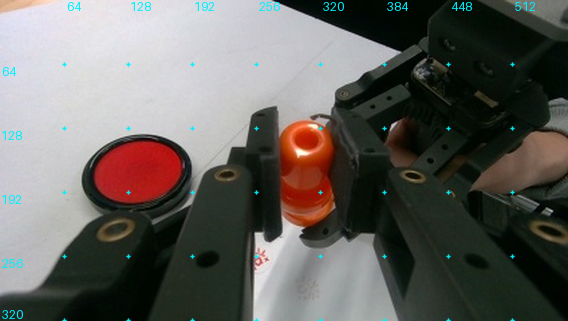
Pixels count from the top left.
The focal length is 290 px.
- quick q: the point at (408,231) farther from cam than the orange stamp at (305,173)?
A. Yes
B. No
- B
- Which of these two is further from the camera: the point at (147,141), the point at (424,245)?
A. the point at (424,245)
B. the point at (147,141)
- B
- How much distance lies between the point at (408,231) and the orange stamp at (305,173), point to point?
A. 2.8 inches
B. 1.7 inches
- B
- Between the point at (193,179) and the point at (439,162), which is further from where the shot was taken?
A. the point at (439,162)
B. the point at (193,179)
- B
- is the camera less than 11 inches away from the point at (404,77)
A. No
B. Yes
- B
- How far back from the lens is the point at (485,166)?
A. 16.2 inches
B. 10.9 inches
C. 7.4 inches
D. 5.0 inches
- D
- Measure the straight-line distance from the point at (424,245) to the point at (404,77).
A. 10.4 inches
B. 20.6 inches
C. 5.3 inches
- C
